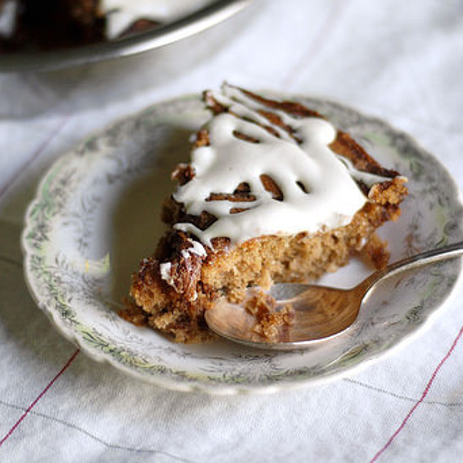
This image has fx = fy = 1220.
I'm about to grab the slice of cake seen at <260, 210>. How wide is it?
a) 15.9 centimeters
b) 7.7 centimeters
b
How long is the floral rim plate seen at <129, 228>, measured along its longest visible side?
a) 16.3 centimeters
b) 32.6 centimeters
a
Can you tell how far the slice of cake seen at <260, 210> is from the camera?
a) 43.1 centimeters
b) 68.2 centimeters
a
